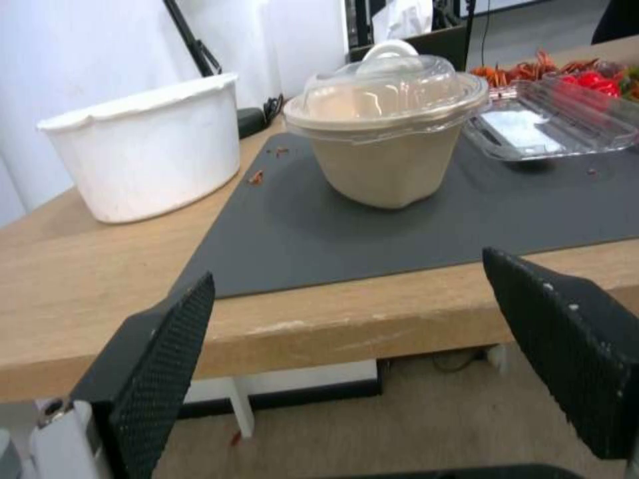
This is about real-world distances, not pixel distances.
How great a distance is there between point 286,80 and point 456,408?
86.4 centimetres

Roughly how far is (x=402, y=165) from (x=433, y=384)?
3.232ft

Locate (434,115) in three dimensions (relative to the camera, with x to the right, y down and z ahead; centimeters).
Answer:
(7.2, -5.9, 20.0)

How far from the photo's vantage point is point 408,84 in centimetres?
22.8

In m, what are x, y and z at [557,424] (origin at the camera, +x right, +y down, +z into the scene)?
(0.673, 0.385, 0.908)

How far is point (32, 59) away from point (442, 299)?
1027 millimetres

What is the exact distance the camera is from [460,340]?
0.589 ft

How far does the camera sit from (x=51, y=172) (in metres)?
0.870

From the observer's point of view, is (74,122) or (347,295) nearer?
(347,295)

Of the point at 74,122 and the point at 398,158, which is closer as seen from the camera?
the point at 398,158

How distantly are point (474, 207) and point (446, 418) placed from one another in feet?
2.883

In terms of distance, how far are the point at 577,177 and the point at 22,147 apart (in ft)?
3.820

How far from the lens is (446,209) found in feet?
0.837

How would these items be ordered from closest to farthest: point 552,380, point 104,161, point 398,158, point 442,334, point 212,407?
1. point 552,380
2. point 442,334
3. point 398,158
4. point 104,161
5. point 212,407

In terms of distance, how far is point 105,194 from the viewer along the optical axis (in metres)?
0.352

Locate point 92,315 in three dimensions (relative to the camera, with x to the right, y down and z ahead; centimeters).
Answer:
(-16.9, 4.1, 24.0)

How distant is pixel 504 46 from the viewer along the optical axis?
2.467 m

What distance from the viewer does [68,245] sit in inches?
14.02

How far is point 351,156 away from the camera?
244 mm

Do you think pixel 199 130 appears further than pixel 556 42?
No

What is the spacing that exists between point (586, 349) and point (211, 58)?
2.257ft

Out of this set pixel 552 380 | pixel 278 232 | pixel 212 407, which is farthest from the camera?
pixel 212 407

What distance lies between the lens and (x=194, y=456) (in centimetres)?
103.7
